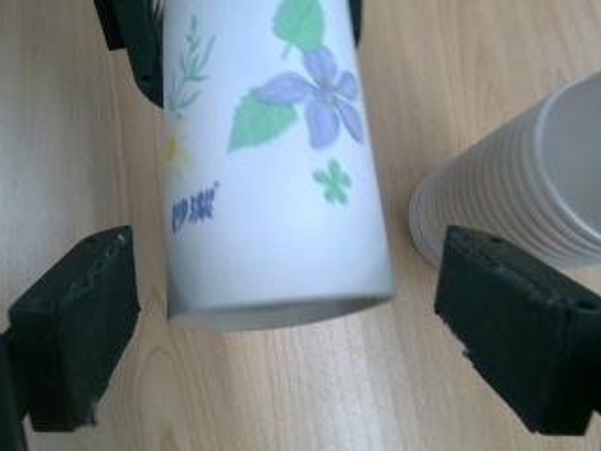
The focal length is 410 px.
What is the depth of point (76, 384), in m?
0.067
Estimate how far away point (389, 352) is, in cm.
22.5
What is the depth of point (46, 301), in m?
0.064
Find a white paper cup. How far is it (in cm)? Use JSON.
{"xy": [277, 237], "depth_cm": 8.0}
